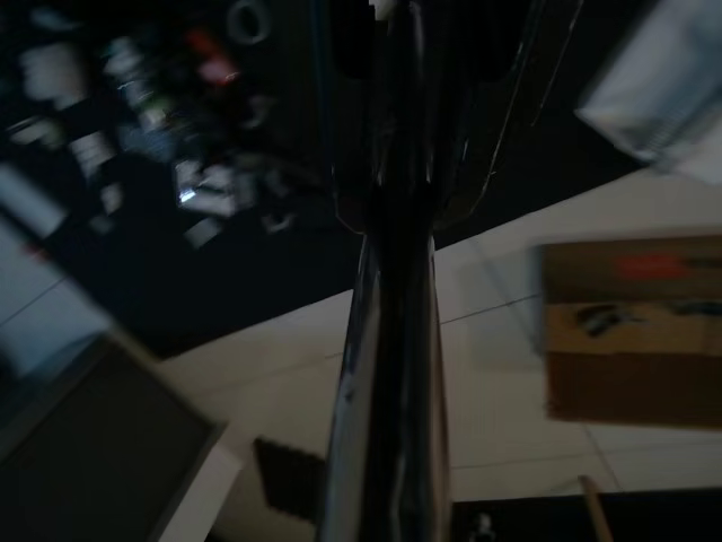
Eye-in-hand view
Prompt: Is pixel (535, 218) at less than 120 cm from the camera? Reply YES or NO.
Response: YES.

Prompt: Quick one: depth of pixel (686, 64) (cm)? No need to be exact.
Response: 55 cm.

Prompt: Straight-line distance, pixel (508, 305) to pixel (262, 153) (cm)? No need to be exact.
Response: 52 cm.

